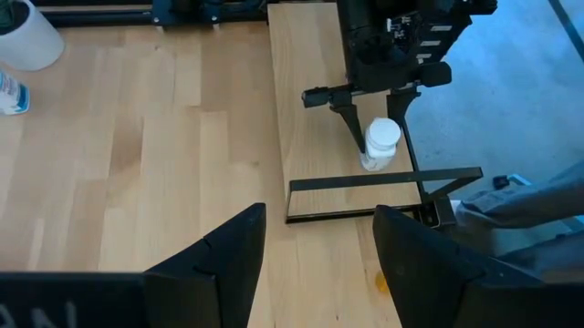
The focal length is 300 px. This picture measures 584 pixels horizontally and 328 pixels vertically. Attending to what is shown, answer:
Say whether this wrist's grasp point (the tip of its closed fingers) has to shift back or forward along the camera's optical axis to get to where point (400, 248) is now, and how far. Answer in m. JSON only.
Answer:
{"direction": "back", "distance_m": 0.026}

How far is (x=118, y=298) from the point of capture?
0.114 feet

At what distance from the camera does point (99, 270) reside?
41.5 cm

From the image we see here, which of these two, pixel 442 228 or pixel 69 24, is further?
pixel 69 24

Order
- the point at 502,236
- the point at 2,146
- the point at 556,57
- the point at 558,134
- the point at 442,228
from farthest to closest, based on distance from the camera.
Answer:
the point at 556,57 > the point at 558,134 > the point at 502,236 > the point at 2,146 > the point at 442,228

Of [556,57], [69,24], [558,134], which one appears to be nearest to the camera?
[69,24]

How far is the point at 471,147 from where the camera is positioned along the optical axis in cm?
142.8

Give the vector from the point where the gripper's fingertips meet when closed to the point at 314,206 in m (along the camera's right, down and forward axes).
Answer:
(0.018, 0.039, 0.317)

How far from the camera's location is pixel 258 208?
10.0 cm

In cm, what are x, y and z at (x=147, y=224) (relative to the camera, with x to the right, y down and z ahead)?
(-22.3, 8.9, 44.5)

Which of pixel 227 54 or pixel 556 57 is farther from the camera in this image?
pixel 556 57

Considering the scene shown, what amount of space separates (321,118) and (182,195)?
0.254 m

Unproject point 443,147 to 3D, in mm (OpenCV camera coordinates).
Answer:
(714, -90, 1417)

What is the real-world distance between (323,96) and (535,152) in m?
1.565

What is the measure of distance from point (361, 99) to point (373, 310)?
1.077ft

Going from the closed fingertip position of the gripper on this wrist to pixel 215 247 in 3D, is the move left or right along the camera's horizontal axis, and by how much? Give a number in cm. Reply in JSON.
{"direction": "left", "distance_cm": 2.9}

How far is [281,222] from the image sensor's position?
461mm

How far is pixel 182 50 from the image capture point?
0.573m

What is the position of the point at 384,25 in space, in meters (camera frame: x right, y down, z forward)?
(0.105, -0.165, 0.344)

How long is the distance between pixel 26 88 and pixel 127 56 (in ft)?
0.564

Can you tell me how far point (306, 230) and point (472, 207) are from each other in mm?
1044

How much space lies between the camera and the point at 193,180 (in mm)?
476

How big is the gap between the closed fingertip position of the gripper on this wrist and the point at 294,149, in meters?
0.352

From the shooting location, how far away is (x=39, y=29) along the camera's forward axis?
19.54 inches

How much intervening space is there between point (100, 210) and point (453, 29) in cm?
79.3

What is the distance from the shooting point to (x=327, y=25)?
0.560 metres

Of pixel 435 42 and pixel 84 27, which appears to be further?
pixel 435 42
